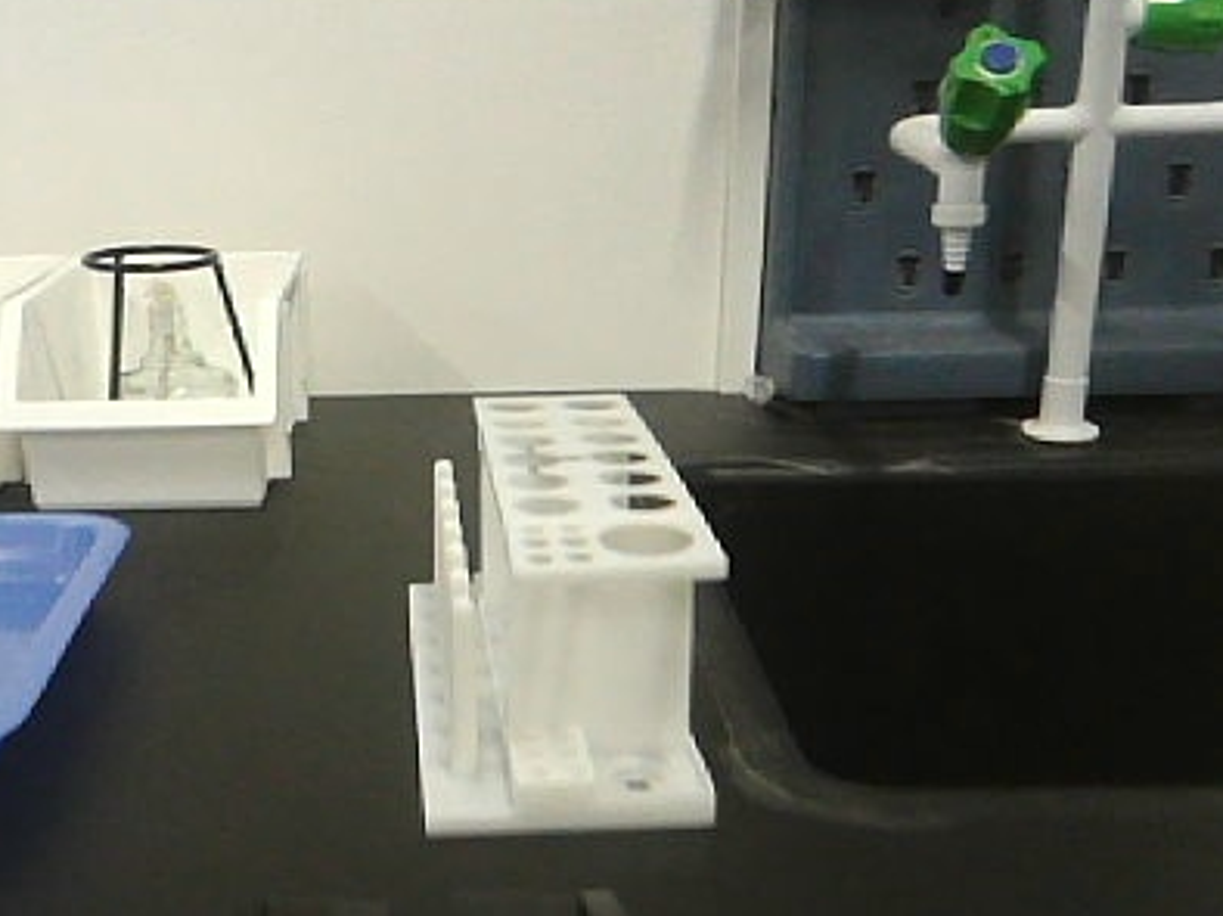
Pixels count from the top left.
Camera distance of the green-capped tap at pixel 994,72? The green-capped tap at pixel 994,72 sits about 0.701 meters away.
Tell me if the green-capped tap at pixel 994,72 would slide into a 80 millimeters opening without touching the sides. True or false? true
